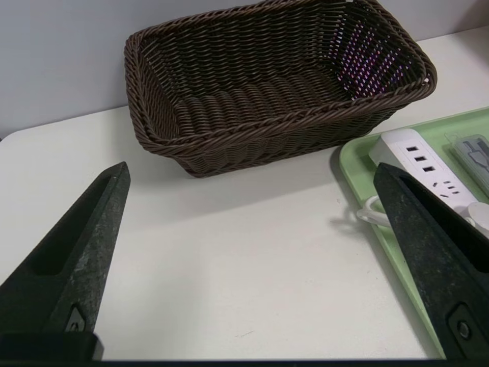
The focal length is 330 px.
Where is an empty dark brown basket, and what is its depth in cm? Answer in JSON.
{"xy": [277, 86], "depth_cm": 45.1}
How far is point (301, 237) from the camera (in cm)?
33.4
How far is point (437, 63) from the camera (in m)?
0.462
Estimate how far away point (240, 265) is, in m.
0.325
